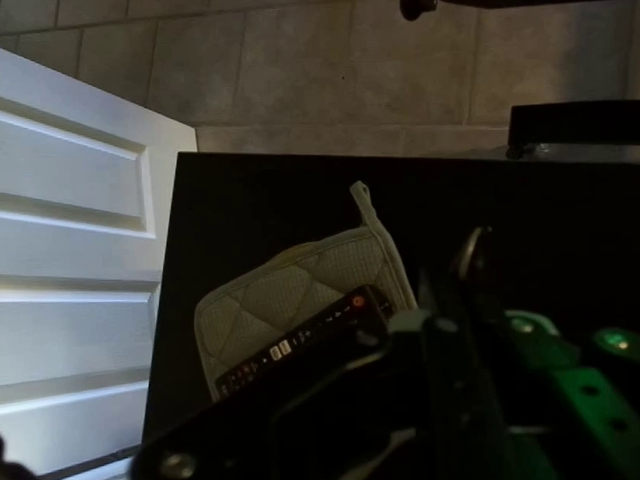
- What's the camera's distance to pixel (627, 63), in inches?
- Roughly 43.6 inches.
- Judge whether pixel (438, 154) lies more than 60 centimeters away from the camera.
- Yes
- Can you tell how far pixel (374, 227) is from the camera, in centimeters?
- Somewhere near 46.1 centimeters.
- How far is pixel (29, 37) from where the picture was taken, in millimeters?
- Roughly 2060 millimeters.
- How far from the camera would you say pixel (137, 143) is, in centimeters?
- Close to 139.6 centimeters.
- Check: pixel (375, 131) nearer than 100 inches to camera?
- Yes
